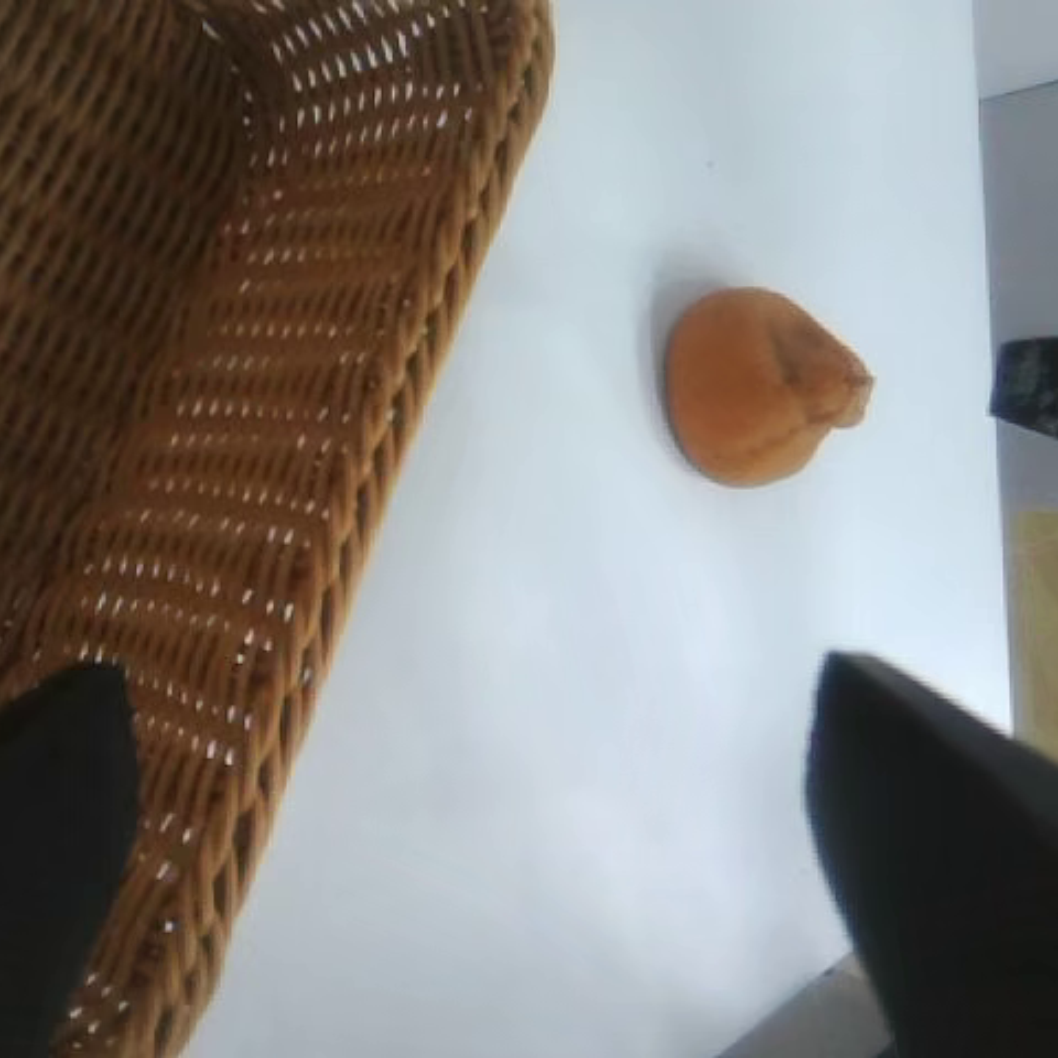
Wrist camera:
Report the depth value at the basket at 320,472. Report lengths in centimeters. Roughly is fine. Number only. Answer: 24
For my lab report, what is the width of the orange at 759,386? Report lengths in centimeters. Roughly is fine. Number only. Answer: 7
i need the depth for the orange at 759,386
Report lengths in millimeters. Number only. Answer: 447
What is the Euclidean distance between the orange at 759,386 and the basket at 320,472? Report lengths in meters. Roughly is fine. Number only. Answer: 0.25
